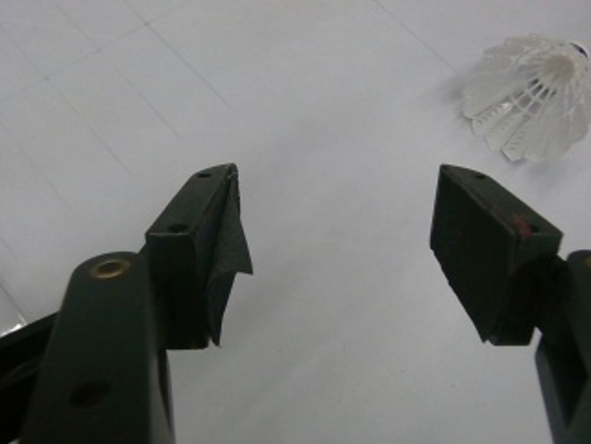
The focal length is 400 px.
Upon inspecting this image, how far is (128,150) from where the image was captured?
20.1 centimetres

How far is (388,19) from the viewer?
0.243m

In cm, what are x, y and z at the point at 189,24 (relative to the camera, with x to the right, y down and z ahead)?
(-6.0, -11.2, 23.0)

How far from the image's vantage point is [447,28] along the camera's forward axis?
0.244m

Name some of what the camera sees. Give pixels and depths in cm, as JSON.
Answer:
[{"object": "shuttlecock", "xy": [532, 93], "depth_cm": 22.6}]

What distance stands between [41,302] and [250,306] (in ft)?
0.287

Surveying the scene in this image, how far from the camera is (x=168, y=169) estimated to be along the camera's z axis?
19.9cm

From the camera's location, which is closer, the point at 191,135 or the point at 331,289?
the point at 331,289

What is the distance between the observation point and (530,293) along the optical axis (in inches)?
3.05

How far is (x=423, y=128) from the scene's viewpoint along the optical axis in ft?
0.712

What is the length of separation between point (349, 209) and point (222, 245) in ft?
0.365

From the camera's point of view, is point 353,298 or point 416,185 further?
point 416,185

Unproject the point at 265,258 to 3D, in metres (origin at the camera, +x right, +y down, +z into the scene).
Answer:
(-0.014, 0.017, 0.187)

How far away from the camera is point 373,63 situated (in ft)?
0.756

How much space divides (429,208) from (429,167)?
0.024 meters

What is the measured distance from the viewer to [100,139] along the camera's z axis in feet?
0.663

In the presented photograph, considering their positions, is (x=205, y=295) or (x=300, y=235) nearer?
(x=205, y=295)

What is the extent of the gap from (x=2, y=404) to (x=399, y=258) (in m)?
0.159
